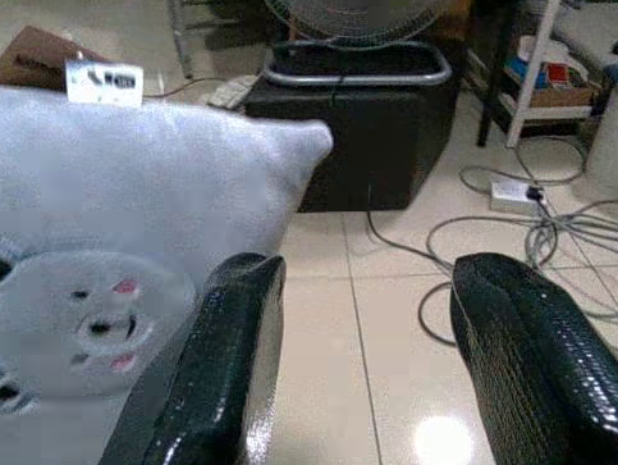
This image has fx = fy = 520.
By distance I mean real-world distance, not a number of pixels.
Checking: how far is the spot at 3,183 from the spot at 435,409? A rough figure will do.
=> 79 centimeters.
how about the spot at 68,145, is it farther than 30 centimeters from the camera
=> Nope.
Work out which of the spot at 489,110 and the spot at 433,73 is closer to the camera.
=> The spot at 433,73.
